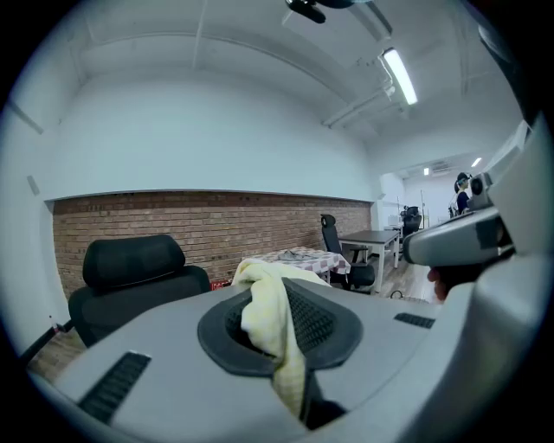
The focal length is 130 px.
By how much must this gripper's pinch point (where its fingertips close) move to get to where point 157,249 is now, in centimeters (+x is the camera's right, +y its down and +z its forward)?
(-43.0, 6.1, 25.9)

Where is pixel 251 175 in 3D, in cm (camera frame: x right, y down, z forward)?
(-23.9, -42.3, 124.7)

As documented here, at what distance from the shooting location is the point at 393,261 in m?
2.239

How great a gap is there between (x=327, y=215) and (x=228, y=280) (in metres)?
1.349

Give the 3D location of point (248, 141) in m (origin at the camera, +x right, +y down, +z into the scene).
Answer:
(-0.280, -0.801, 1.240)

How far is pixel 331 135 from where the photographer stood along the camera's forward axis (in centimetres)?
199.3

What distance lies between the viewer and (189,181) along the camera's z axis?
0.964 m

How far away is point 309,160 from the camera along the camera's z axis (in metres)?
1.658

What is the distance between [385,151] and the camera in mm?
2405

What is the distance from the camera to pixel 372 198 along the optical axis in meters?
2.696

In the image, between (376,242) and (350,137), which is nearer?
(376,242)

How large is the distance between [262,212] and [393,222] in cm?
360.7

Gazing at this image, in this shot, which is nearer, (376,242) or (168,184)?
(168,184)

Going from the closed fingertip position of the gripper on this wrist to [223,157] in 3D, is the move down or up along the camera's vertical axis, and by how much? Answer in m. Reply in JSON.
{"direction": "up", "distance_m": 0.615}

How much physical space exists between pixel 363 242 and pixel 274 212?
1329 mm

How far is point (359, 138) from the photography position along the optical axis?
8.627 feet

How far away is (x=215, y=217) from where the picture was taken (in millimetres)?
1188

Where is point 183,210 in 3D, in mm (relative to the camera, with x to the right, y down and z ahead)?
(-839, -65, 1043)

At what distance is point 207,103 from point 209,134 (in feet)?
1.355

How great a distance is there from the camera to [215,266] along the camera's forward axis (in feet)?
3.804

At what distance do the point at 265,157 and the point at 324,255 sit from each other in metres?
1.165

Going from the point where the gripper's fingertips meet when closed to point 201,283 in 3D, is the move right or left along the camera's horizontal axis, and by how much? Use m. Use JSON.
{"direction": "left", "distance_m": 0.309}

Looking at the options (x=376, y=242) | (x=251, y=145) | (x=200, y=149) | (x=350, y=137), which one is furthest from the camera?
(x=350, y=137)

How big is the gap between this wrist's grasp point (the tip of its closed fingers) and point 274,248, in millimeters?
1412

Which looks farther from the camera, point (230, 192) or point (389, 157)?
point (389, 157)

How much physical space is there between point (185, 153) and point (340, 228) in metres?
2.386

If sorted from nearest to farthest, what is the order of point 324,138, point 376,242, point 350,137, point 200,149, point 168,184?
1. point 168,184
2. point 200,149
3. point 376,242
4. point 324,138
5. point 350,137
